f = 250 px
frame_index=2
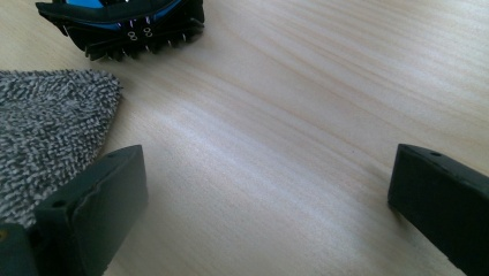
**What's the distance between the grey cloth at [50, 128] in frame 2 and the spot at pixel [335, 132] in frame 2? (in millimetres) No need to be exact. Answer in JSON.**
{"result_mm": 119}

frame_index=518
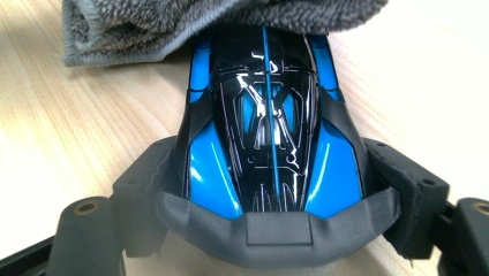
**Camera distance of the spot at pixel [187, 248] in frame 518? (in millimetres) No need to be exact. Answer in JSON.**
{"result_mm": 93}

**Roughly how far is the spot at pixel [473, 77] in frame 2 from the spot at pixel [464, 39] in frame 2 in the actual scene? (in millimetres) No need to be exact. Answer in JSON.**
{"result_mm": 25}

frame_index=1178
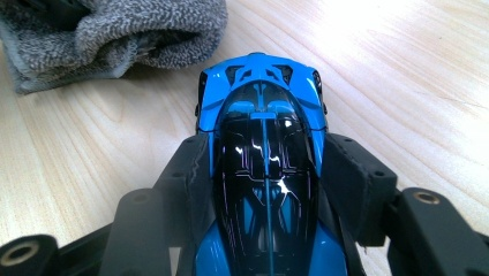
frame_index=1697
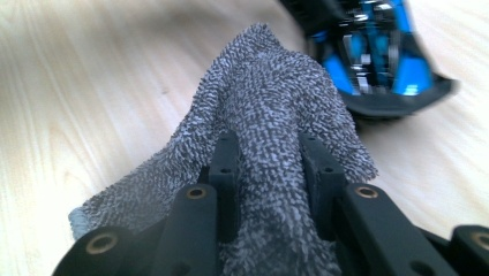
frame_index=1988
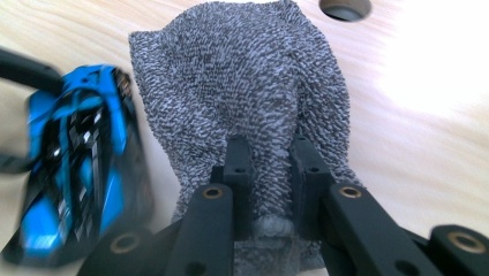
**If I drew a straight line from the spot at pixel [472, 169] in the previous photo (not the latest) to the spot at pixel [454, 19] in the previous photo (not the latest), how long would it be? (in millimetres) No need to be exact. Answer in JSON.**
{"result_mm": 120}

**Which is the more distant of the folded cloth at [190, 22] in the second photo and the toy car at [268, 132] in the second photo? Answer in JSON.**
{"result": "folded cloth"}

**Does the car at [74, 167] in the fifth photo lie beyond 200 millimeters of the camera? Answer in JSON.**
{"result": false}

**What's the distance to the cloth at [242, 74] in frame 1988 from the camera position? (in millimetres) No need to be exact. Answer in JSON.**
{"result_mm": 98}

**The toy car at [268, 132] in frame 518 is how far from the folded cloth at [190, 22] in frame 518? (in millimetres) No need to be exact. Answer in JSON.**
{"result_mm": 58}

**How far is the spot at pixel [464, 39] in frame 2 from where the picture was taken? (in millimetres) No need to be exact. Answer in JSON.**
{"result_mm": 131}

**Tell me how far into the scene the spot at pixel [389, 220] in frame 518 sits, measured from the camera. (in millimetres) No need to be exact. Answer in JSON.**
{"result_mm": 61}

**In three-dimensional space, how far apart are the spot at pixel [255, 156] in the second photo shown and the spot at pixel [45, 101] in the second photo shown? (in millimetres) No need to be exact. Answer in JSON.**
{"result_mm": 122}

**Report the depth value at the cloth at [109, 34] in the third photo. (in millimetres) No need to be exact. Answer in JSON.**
{"result_mm": 129}

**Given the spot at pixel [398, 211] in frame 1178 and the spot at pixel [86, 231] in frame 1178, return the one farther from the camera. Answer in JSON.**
{"result": "spot at pixel [86, 231] in frame 1178"}

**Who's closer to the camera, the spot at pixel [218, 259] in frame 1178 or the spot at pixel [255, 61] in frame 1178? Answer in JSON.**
{"result": "spot at pixel [218, 259] in frame 1178"}

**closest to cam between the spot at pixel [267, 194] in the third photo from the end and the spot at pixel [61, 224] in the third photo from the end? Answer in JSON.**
{"result": "spot at pixel [267, 194] in the third photo from the end"}

